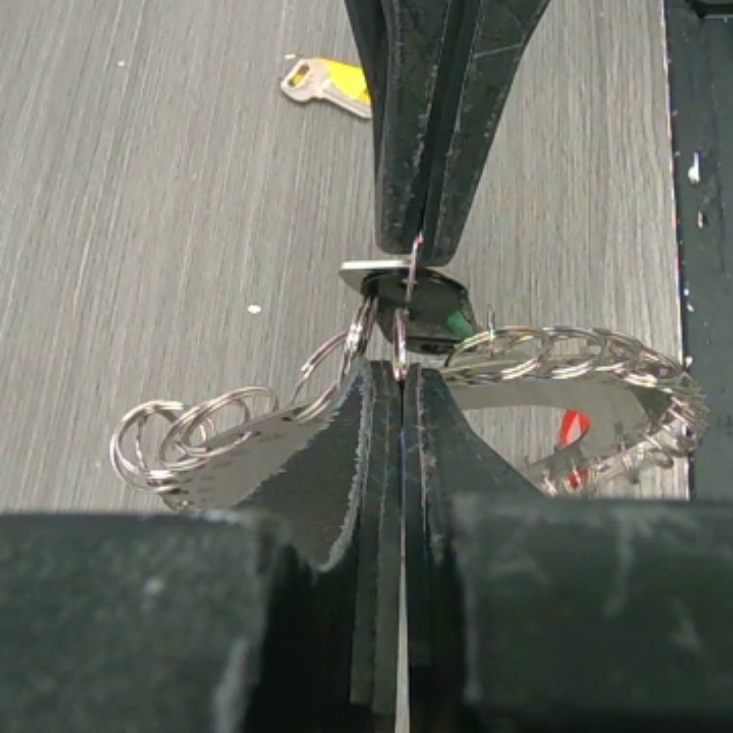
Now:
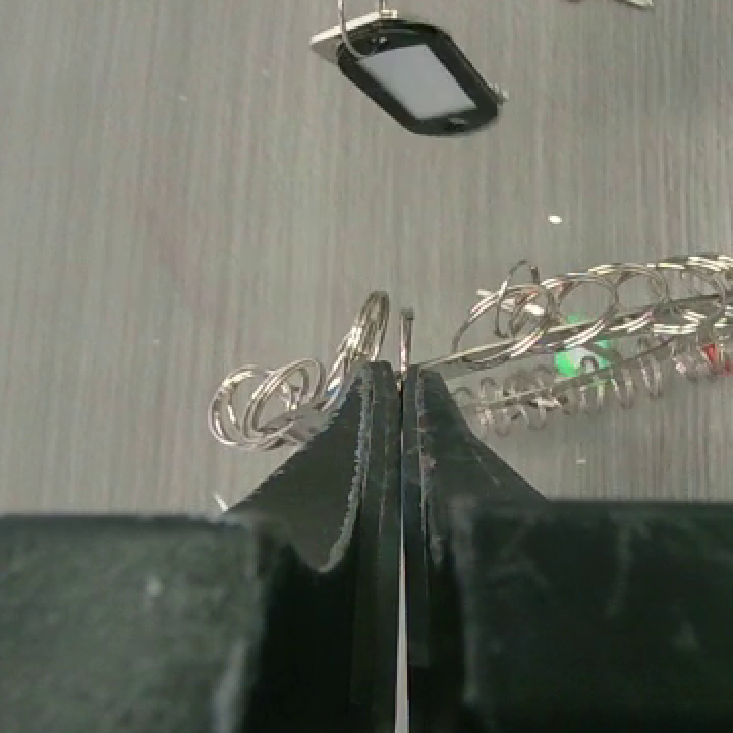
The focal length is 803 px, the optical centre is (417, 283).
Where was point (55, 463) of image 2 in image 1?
out of view
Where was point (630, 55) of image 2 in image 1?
[346, 161]
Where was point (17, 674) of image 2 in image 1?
on the gripper
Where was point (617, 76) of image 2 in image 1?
[333, 178]
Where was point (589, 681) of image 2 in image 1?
on the gripper
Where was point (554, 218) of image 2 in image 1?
[254, 308]
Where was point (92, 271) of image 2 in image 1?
out of view
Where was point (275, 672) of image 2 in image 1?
on the gripper
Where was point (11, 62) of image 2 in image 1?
out of view
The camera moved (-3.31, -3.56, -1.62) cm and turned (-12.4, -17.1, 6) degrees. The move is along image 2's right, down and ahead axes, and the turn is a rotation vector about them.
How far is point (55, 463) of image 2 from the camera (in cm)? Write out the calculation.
Match in image 1: out of view, so can't triangulate
Estimated depth ≈ 50.7 cm
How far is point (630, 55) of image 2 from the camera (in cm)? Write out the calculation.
Match in image 1: (346, 161)
Lens distortion: small
With the camera's turn undone = (346, 161) rotated by (12.4, 17.1, -6) degrees = (569, -35)
Parallax in y = -35 − 55 = -90 px
Pixels from centre = -35 − 283 = -318 px
Depth = (focal length × move down − pixels from centre × move ahead) ÷ parallax = (803 × (-3.56) − (-318) × (-1.62)) ÷ (-90) = (-2858.68 − 515.16) ÷ (-90) = -3373.84 ÷ (-90) = 37.5 cm
